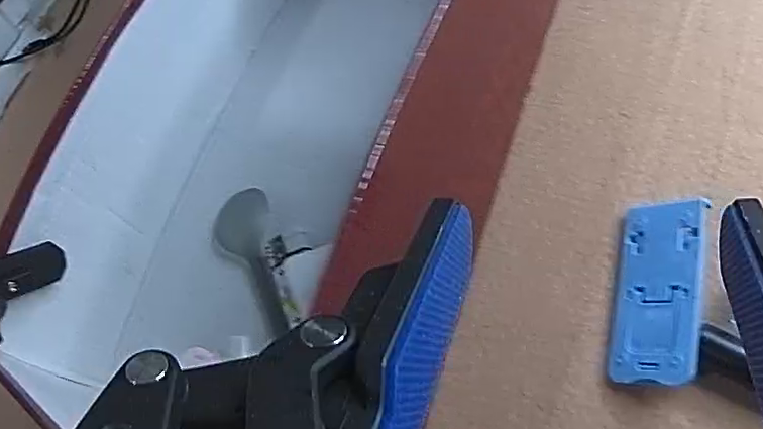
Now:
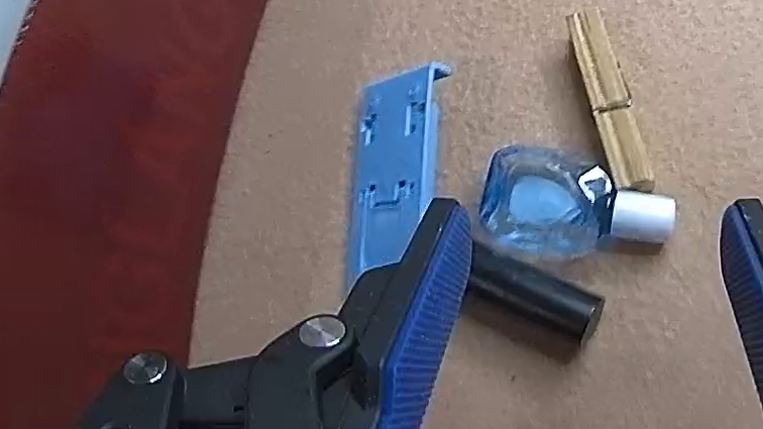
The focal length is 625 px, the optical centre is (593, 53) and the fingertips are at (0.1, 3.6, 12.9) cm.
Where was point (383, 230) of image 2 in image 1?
[653, 324]
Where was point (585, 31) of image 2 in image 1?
out of view
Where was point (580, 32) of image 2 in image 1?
out of view
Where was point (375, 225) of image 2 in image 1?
[644, 319]
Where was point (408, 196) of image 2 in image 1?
[682, 297]
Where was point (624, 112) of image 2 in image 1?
out of view
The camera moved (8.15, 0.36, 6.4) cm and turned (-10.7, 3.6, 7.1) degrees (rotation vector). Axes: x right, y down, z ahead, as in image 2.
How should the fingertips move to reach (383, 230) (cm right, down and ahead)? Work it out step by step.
Same point in image 1: (653, 324)
Lens distortion: too large to triangulate
Estimated depth: about 17.6 cm
Right of the camera: about -6.4 cm
Down from the camera: about 5.4 cm
Offset = (right, down, depth) - fingertips = (-6.4, 5.4, 17.6) - (0.1, 3.6, 12.9) = (-6.5, 1.8, 4.7) cm
If I closed now, would that point be between the fingertips? no
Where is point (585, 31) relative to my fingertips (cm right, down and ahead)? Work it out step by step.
Same point in image 1: out of view, so can't triangulate
Estimated depth: about 20.1 cm
Right of the camera = (x - centre x) * depth / focal length = (585 - 593) * 20.1 / 625 = -0.3 cm
Down from the camera = (y - centre y) * depth / focal length = (31 - 53) * 20.1 / 625 = -0.7 cm
Offset = (right, down, depth) - fingertips = (-0.3, -0.7, 20.1) - (0.1, 3.6, 12.9) = (-0.4, -4.3, 7.2) cm
If I closed now, would that point be between the fingertips? no
